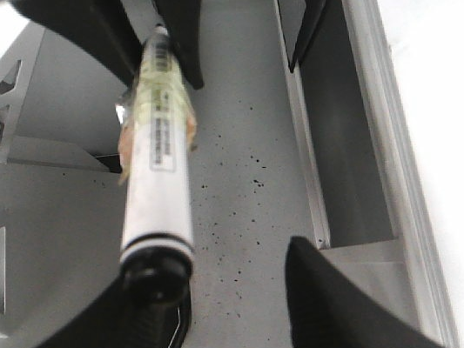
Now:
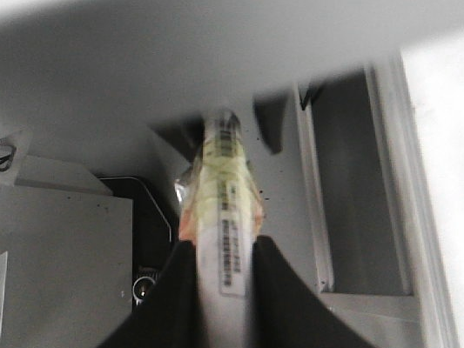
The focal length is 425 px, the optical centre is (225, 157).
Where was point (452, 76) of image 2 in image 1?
[426, 9]
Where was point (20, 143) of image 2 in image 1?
[8, 120]
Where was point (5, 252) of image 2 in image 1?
[3, 227]
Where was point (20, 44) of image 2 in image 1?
moved
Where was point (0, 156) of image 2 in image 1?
out of view
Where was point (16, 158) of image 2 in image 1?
[5, 135]
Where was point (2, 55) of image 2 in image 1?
moved
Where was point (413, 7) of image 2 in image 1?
out of view
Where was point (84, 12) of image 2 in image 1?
moved
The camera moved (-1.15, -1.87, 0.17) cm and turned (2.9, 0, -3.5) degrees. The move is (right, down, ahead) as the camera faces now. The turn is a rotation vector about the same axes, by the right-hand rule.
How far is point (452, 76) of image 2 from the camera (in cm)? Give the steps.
Same point in image 1: (426, 9)
Lens distortion: small
Corrected for the turn = (426, 9) rotated by (-2.9, 0, 3.5) degrees = (431, 45)
Shift in y = 45 - 76 = -31 px
Pixels from centre = 45 - 157 = -112 px
Depth = (focal length * move down - pixels from centre * move ahead) / shift = (425 * (-1.87) - (-112) * 0.17) / (-31) = (-794.75 - (-19.04)) / (-31) = -775.71 / (-31) = 25.0 cm
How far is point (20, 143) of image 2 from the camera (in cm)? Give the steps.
Same point in image 1: (8, 120)
Lens distortion: small
Corrected for the turn = (8, 120) rotated by (-2.9, 0, 3.5) degrees = (11, 128)
Shift in y = 128 - 143 = -15 px
Pixels from centre = 128 - 157 = -29 px
Depth = (focal length * move down - pixels from centre * move ahead) / shift = (425 * (-1.87) - (-29) * 0.17) / (-15) = (-794.75 - (-4.93)) / (-15) = -789.82 / (-15) = 52.7 cm
